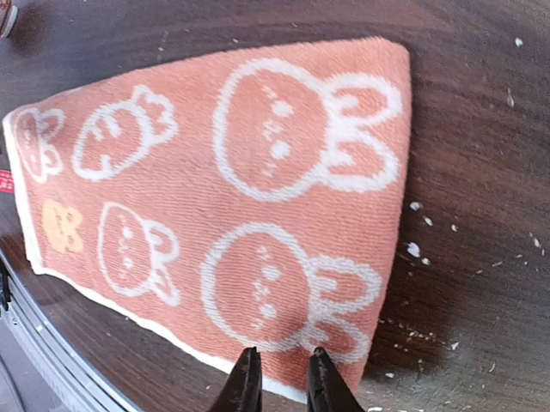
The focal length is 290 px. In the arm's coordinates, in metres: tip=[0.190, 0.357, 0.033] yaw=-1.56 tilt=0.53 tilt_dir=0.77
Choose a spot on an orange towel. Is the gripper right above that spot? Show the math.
Orange towel: at (215, 195)
Where the gripper would land: (291, 351)
Offset right in the image ≈ -0.028 m
Offset up in the image ≈ 0.058 m
Image right, in the arm's axes = (cos(yaw), sin(yaw)) = (cos(-1.56), sin(-1.56)) = (0.011, -1.000)
Image up, in the arm's axes = (-sin(yaw), cos(yaw)) = (1.000, 0.011)
Move = offset right × image right + offset up × image up = -0.028 × (0.011, -1.000) + 0.058 × (1.000, 0.011) = (0.058, 0.029) m
New position = tip + move = (0.190, 0.357) + (0.058, 0.029) = (0.248, 0.386) m
Length of the move = √(0.058² + 0.029²) = 0.065 m
Lined up (within 0.02 m)? 0.065 ≥ 0.02, so no
